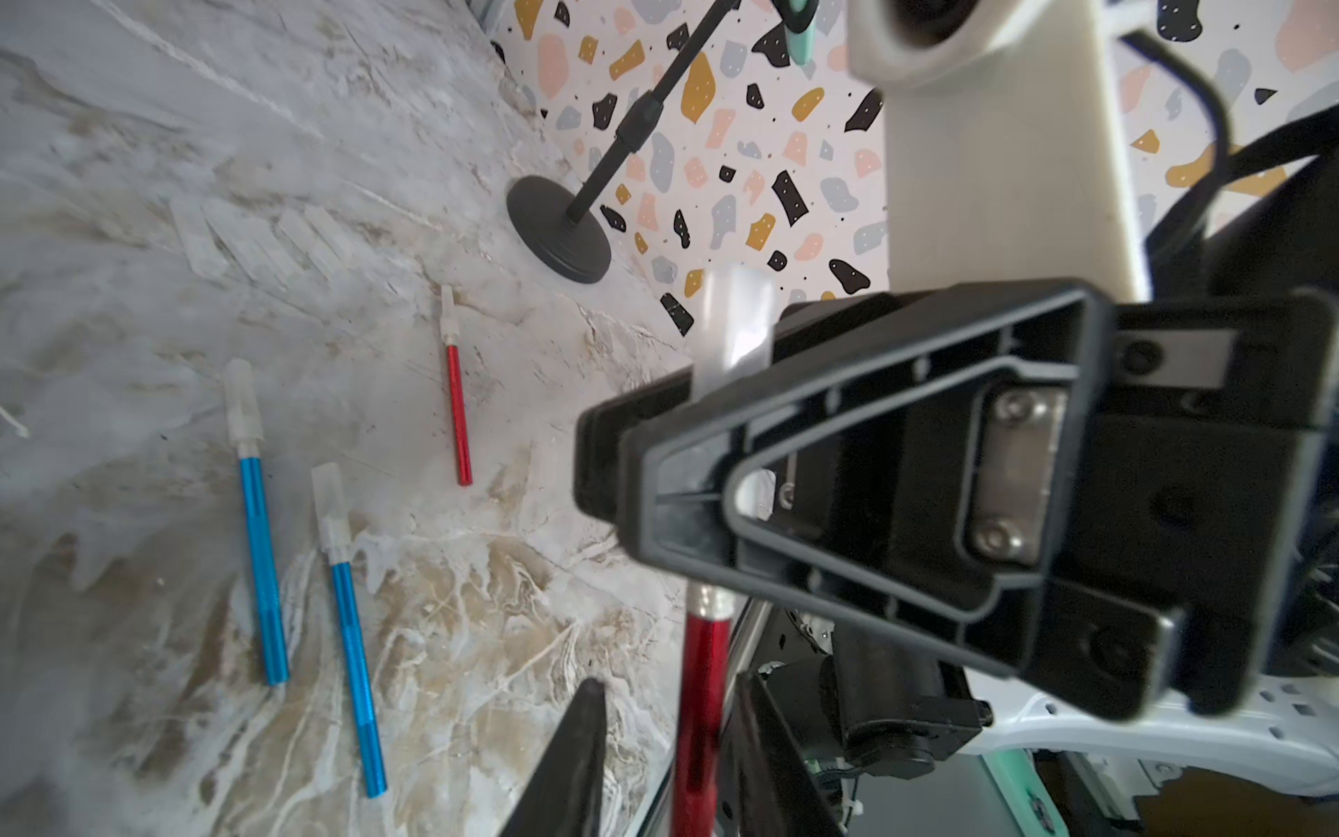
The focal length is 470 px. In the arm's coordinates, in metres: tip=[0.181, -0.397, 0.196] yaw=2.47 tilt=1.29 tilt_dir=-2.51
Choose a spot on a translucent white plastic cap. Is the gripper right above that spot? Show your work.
Translucent white plastic cap: at (328, 486)
Spot straight below the gripper: (662, 701)
Error right in the image ~ -0.064 m
Error up in the image ~ 0.108 m
Image right, in the arm's axes = (cos(yaw), sin(yaw)) = (cos(2.47), sin(2.47)) = (-0.783, 0.622)
Image up, in the arm's axes = (-sin(yaw), cos(yaw)) = (-0.622, -0.783)
Move = error right * image right + error up * image up = -0.064 * (-0.783, 0.622) + 0.108 * (-0.622, -0.783) = (-0.017, -0.124) m
Target = tip + move = (0.181, -0.397) + (-0.017, -0.124) = (0.164, -0.521) m
Distance to move = sqrt((-0.017)**2 + (-0.124)**2) = 0.125 m
Lined up (within 0.02 m)? 0.125 >= 0.02, so no
